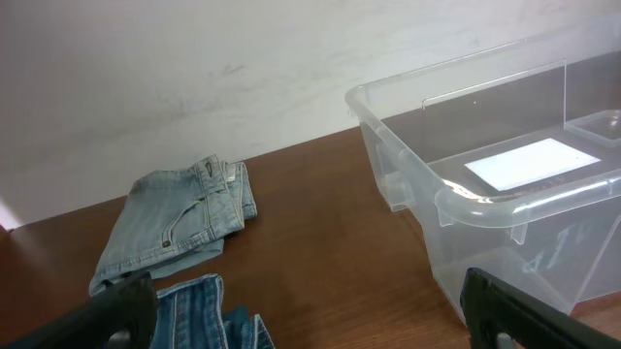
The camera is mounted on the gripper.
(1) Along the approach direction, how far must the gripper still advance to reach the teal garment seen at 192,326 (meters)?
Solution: Approximately 0.090 meters
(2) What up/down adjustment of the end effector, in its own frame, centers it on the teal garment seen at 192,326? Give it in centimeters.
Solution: Down: 13.3 centimeters
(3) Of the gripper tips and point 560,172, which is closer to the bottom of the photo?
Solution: The gripper tips
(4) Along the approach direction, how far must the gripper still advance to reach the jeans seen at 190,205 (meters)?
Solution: Approximately 0.332 meters
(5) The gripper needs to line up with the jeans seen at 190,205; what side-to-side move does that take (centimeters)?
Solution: Left: 18.1 centimeters
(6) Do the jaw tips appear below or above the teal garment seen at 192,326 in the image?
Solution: Above
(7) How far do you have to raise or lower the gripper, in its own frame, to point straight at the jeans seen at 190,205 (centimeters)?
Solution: Down: 17.5 centimeters
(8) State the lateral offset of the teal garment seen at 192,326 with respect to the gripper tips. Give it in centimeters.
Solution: Left: 8.8 centimeters
